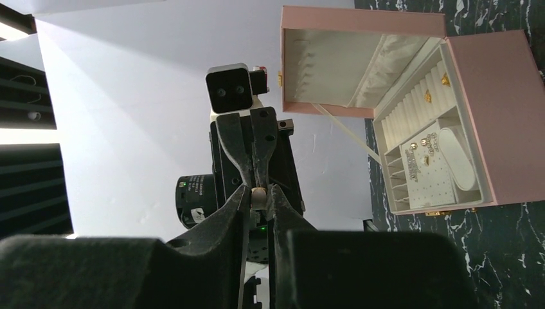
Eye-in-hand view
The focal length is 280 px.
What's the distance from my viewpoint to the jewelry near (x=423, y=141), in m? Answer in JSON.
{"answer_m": 0.354}
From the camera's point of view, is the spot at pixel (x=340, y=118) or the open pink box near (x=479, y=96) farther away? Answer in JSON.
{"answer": "spot at pixel (x=340, y=118)"}
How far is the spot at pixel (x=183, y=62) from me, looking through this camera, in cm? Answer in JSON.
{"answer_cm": 84.1}
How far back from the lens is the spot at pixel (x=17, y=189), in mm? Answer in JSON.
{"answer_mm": 2358}
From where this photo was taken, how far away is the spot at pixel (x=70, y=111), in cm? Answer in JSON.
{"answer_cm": 86.2}
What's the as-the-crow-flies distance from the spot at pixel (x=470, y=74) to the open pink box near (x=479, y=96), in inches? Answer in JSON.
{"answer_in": 1.0}
